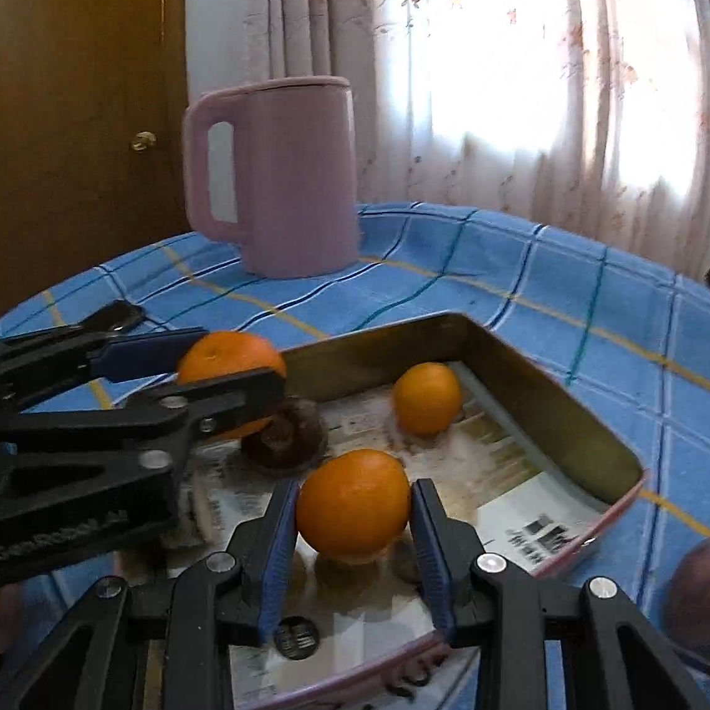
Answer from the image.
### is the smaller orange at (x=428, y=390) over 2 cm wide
Yes

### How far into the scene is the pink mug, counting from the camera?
29.6 cm

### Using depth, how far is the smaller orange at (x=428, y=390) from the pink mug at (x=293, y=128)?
28.4 cm

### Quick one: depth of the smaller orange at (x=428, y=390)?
18.8 cm

